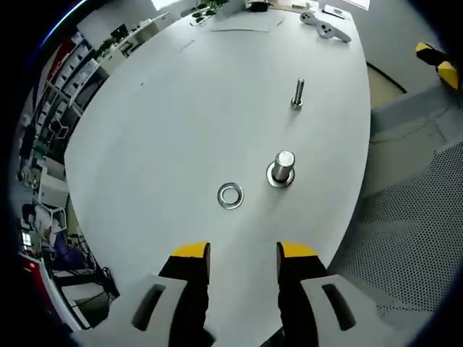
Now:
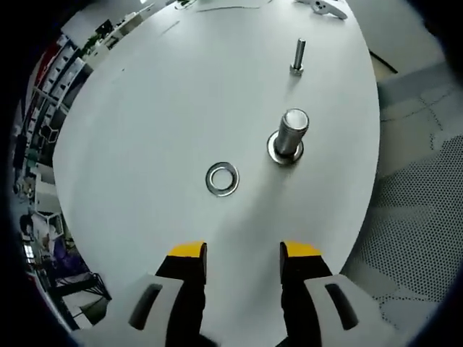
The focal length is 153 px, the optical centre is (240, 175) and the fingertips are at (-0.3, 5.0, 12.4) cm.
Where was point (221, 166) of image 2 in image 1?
[230, 186]
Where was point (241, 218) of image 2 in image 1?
[244, 227]
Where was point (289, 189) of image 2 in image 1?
[283, 206]
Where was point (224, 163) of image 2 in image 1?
[232, 183]
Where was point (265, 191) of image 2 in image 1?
[264, 207]
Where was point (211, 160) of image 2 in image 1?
[222, 180]
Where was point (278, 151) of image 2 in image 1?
[275, 177]
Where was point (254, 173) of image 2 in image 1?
[255, 192]
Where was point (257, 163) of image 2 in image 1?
[258, 185]
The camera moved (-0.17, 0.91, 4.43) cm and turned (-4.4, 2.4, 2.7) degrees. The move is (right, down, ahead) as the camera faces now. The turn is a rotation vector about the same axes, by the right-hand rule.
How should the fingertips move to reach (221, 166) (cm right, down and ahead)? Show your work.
Match in image 1: (230, 186)
Lens distortion: small
Corrected for the turn = (230, 186) rotated by (4.4, -2.4, -2.7) degrees = (224, 175)
Disparity in y = 175 - 166 = 9 px, too small to triangulate
Depth ~ 16.4 cm
Right of the camera = (x - centre x) * depth / focal length = (221 - 240) * 16.4 / 153 = -2.0 cm
Down from the camera = (y - centre y) * depth / focal length = (166 - 175) * 16.4 / 153 = -1.0 cm
From the fingertips = (right, down, depth) - fingertips = (-2.0, -1.0, 16.4) - (-0.3, 5.0, 12.4) = (-1.7, -6.0, 4.0) cm
Between the fingers? no
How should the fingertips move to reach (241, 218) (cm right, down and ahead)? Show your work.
Match in image 1: (244, 227)
Lens distortion: small
Corrected for the turn = (244, 227) rotated by (4.4, -2.4, -2.7) degrees = (240, 214)
Disparity in y = 214 - 218 = -4 px, too small to triangulate
Depth ~ 15.2 cm
Right of the camera = (x - centre x) * depth / focal length = (241 - 240) * 15.2 / 153 = 0.1 cm
Down from the camera = (y - centre y) * depth / focal length = (218 - 175) * 15.2 / 153 = 4.3 cm
From the fingertips = (right, down, depth) - fingertips = (0.1, 4.3, 15.2) - (-0.3, 5.0, 12.4) = (0.4, -0.7, 2.8) cm
Between the fingers? no
